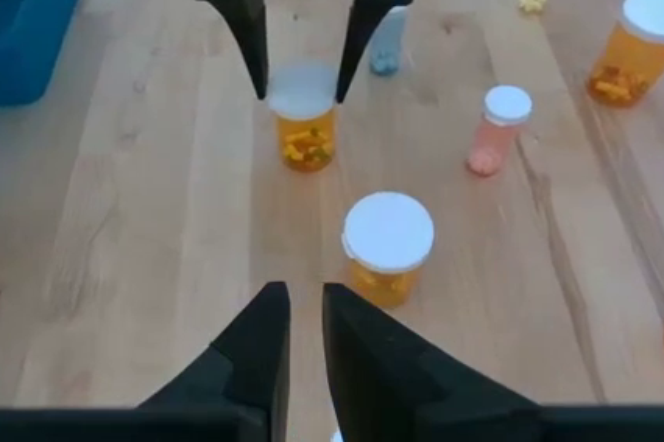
Is the claim 'the pink bottle at pixel (508, 100) is not on the left side of the photo' correct?
[a] no
[b] yes
[b]
From the viewpoint of someone standing in front of the camera but facing away from the lens, on which side, right or left, does the small amber bottle at pixel (304, 83) sit relative to the pink bottle at pixel (508, 100)?
[a] right
[b] left
[b]
